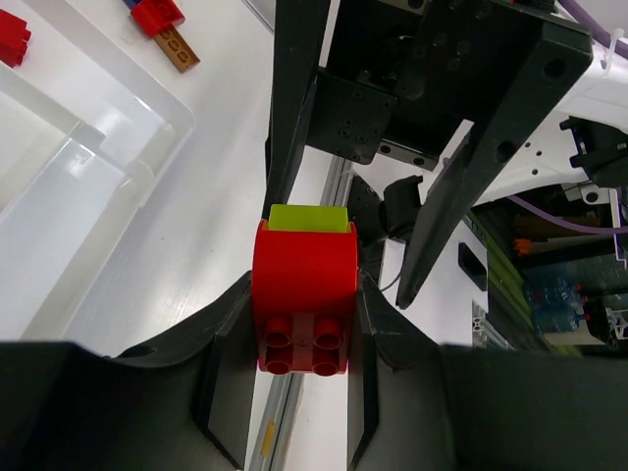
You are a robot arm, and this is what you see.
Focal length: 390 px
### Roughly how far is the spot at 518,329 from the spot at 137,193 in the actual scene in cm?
396.2

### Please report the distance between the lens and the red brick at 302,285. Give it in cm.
11.7

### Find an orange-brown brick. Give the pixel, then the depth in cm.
180,49, 48.2 centimetres

